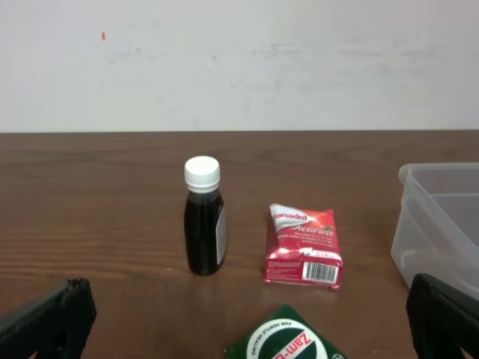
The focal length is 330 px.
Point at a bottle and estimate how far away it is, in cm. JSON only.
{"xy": [205, 230], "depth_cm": 29.3}
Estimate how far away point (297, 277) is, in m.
0.308
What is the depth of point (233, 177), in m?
0.481
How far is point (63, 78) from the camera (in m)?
0.561
